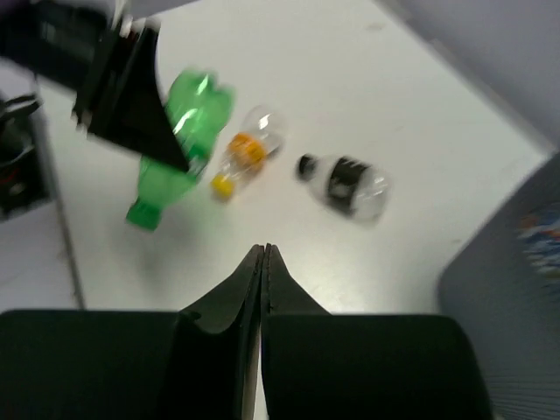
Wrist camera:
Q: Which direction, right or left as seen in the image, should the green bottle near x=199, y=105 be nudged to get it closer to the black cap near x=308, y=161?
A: right
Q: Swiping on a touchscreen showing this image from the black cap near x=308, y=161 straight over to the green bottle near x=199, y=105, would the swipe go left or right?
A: left
